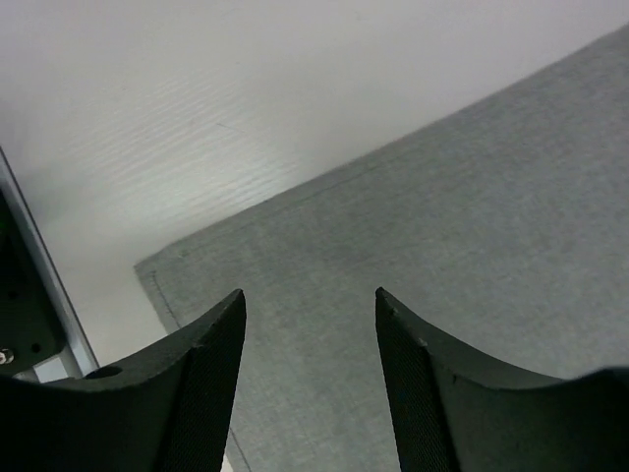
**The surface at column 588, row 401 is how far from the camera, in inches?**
1.4in, roughly.

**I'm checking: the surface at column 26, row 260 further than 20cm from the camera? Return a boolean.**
True

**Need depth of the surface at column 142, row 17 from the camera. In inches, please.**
Roughly 11.1in.

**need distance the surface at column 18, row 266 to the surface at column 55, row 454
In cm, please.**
Approximately 28.5cm.

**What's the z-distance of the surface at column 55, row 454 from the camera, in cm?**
4.2cm, roughly.

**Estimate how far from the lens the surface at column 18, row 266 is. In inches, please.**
Close to 10.5in.

